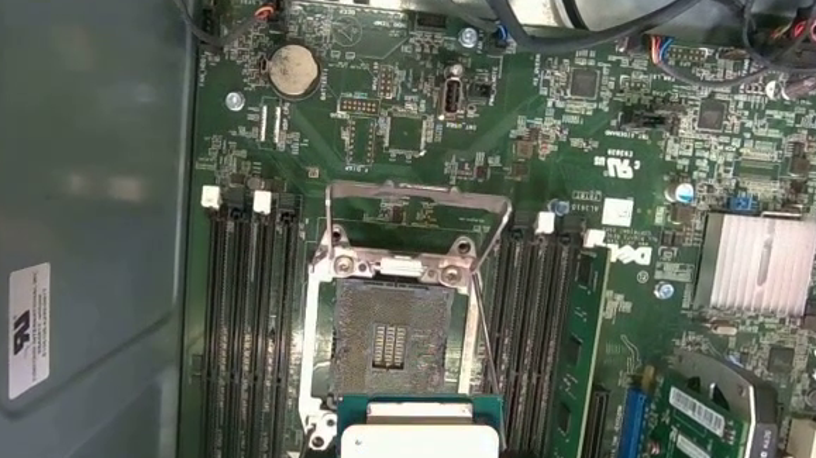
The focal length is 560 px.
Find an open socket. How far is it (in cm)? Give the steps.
Pixel: (392, 336)
Opposite edges: (305, 307), (477, 333)
Span in the image = √((477 − 305)² + (333 − 307)²) = 174 px
Actual span ≈ 7.7 cm
Distance = focal length × actual span ÷ span in the image = 560 × 7.7 ÷ 174 = 24.8 cm
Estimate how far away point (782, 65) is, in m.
0.23
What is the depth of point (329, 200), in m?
0.24
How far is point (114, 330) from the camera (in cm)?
18.2
